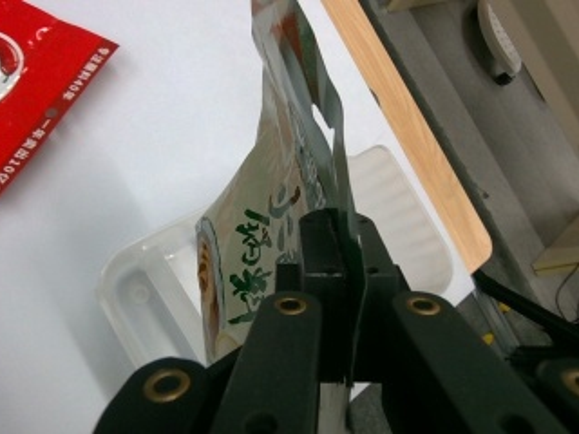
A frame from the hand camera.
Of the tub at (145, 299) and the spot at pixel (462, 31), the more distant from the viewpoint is the spot at pixel (462, 31).
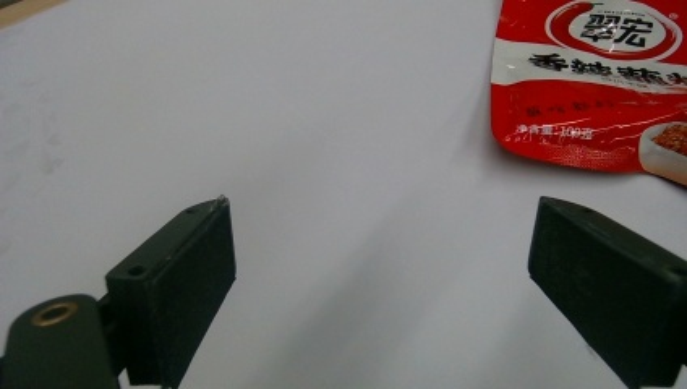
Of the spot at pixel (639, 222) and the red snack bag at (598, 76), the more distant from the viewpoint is the red snack bag at (598, 76).
